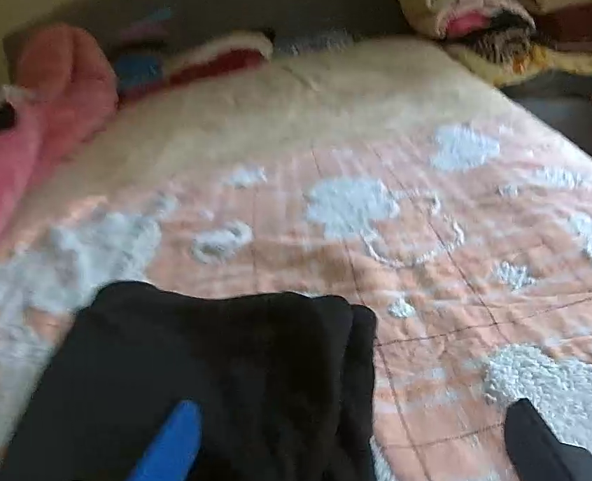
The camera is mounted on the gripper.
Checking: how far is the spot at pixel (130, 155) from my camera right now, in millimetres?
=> ~864 mm
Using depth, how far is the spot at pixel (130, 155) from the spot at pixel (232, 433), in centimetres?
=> ~80.7 cm
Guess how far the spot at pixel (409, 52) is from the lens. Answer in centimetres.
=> ~121.9 cm
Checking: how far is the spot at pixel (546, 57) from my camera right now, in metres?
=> ~1.190 m
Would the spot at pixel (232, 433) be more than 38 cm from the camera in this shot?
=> nope
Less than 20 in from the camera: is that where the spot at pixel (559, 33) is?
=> nope
